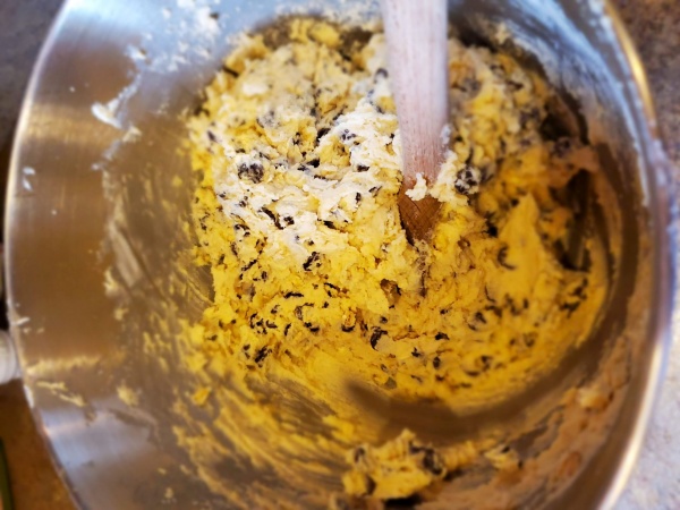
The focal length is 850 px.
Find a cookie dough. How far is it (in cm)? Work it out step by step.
Pixel: (360, 257)
Endpoints: (235, 50), (513, 465)
Apparent size = sqrt((513 - 235)**2 + (465 - 50)**2) = 500 px
True size ~ 17.0 cm
Depth = focal length * true size / apparent size = 850 * 17.0 / 500 = 28.9 cm
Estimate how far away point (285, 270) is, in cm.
29.5
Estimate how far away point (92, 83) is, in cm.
27.4
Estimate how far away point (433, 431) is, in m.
0.284
